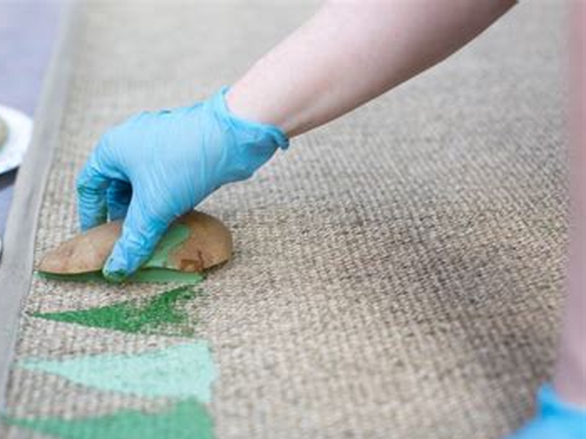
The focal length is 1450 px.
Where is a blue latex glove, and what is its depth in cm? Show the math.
Location: (166, 171)
Edges: (82, 227), (267, 124)
Size in the image = √((267 - 82)² + (227 - 124)²) = 212 px
Physical size ≈ 12.7 cm
Distance = focal length × physical size / size in the image = 1450 × 12.7 / 212 = 86.9 cm
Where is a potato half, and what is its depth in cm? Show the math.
Location: (169, 252)
Edges: (41, 260), (231, 240)
Size in the image = √((231 - 41)² + (260 - 240)²) = 191 px
Physical size ≈ 11.8 cm
Distance = focal length × physical size / size in the image = 1450 × 11.8 / 191 = 89.6 cm
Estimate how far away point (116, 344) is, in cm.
82.1
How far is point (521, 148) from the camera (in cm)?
104.9
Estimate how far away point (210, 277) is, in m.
0.89
